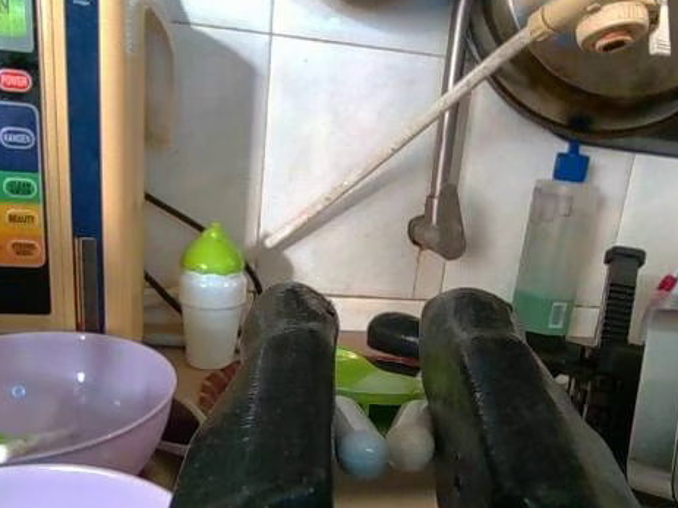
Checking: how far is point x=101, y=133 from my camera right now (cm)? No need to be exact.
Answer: ~36 cm
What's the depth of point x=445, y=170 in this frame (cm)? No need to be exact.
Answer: ~56 cm
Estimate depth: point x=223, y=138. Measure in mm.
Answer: ~537 mm
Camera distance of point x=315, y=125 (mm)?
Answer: ~553 mm
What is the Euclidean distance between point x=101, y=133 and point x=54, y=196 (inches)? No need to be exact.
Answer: ~2 in
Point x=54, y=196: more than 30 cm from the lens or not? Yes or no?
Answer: Yes
